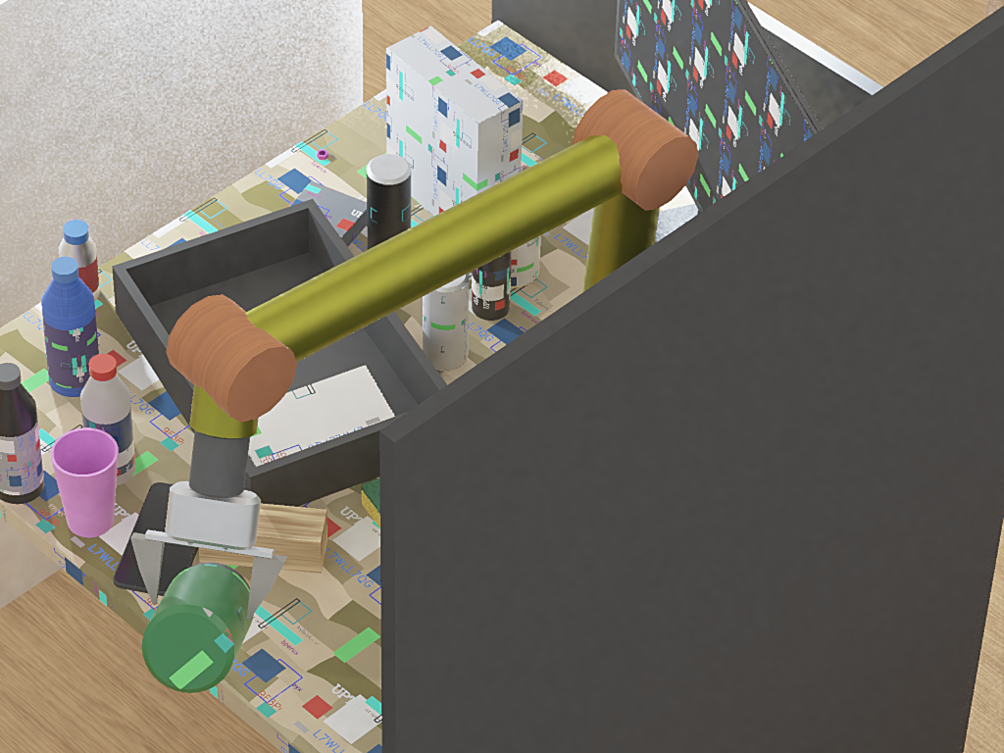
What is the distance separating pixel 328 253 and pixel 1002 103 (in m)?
0.871

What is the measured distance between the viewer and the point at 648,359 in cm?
358.7

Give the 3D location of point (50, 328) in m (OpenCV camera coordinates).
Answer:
(-0.513, -0.054, 4.117)

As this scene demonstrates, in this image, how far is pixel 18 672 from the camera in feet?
16.372

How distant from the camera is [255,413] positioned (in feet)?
11.354

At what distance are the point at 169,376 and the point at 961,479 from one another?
0.946 meters

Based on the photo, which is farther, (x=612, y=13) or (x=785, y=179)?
(x=612, y=13)

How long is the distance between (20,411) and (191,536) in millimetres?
542

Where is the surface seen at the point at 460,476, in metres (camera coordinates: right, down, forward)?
(-0.040, 0.095, 3.440)

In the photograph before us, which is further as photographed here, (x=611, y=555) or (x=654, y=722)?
(x=654, y=722)

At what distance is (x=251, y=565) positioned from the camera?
400.4cm

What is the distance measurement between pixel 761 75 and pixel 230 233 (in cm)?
70.0

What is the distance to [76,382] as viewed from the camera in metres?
4.170

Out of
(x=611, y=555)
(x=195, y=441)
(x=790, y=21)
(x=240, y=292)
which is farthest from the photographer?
(x=790, y=21)

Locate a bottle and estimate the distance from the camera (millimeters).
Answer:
(69, 328), 4108 millimeters

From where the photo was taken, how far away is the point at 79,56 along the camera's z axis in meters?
4.559

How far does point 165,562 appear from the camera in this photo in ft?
13.115

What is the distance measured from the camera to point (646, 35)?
170.54 inches

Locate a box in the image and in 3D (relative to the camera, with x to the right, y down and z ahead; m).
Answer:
(449, 121), at (-0.062, -0.301, 4.277)
